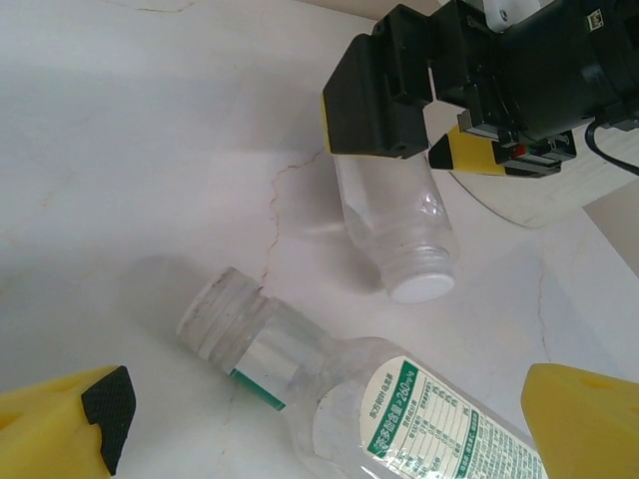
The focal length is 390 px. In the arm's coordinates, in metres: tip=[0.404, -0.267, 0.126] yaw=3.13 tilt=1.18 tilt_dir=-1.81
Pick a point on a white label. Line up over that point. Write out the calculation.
White label: at (420, 429)
Spot straight below the gripper: (205, 456)
Gap right in the picture: about 0.066 m
Gap up in the picture: about 0.006 m
Picture right, in the arm's axes = (cos(yaw), sin(yaw)) = (cos(3.13), sin(3.13)) = (-1.000, 0.012)
Picture up, in the arm's axes = (-sin(yaw), cos(yaw)) = (-0.012, -1.000)
Move = gap right * picture right + gap up * picture up = 0.066 * (-1.000, 0.012) + 0.006 * (-0.012, -1.000) = (-0.066, -0.005) m
Goal = tip + move = (0.404, -0.267) + (-0.066, -0.005) = (0.338, -0.272) m
Length of the move = sqrt((-0.066)^2 + (-0.005)^2) = 0.066 m
Lined up to begin with (within 0.02 m)? 0.066 >= 0.02, so no
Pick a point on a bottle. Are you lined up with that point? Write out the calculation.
Bottle: at (395, 219)
Spot straight below the gripper: (205, 456)
Gap right in the picture: about 0.070 m
Gap up in the picture: about 0.116 m
Picture right, in the arm's axes = (cos(yaw), sin(yaw)) = (cos(3.13), sin(3.13)) = (-1.000, 0.012)
Picture up, in the arm's axes = (-sin(yaw), cos(yaw)) = (-0.012, -1.000)
Move = gap right * picture right + gap up * picture up = 0.070 * (-1.000, 0.012) + 0.116 * (-0.012, -1.000) = (-0.071, -0.115) m
Goal = tip + move = (0.404, -0.267) + (-0.071, -0.115) = (0.333, -0.382) m
Length of the move = sqrt((-0.071)^2 + (-0.115)^2) = 0.135 m
Lined up (within 0.02 m)? 0.135 >= 0.02, so no
